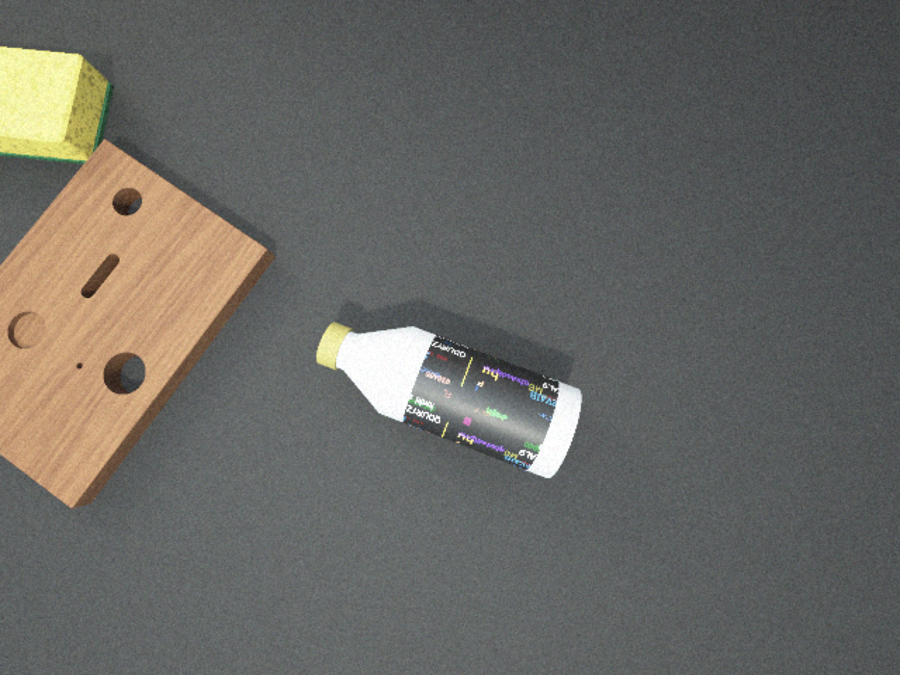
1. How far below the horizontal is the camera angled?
82°.
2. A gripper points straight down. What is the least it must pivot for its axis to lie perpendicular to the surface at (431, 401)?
22°.
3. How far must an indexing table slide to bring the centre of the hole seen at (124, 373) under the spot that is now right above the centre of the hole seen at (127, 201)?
126 millimetres.
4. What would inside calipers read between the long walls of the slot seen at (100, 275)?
10 millimetres.
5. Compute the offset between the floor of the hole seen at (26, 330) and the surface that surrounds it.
5 millimetres.
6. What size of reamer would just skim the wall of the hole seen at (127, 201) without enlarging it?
22 millimetres.
